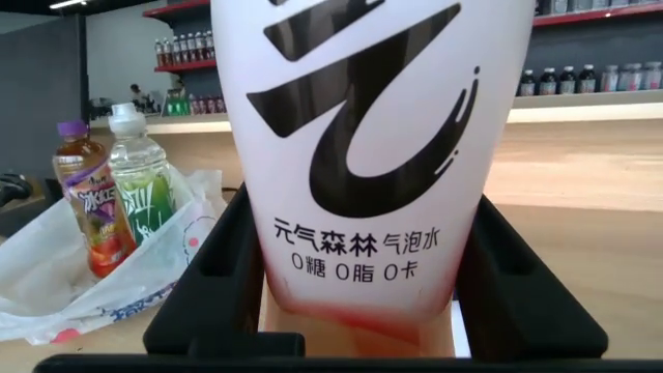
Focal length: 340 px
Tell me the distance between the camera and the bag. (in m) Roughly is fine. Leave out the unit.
0.36
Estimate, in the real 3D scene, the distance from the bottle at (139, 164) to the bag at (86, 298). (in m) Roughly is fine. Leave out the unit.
0.16
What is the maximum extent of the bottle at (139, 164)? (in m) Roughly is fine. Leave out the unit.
0.16
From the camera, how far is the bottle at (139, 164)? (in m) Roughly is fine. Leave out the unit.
0.41
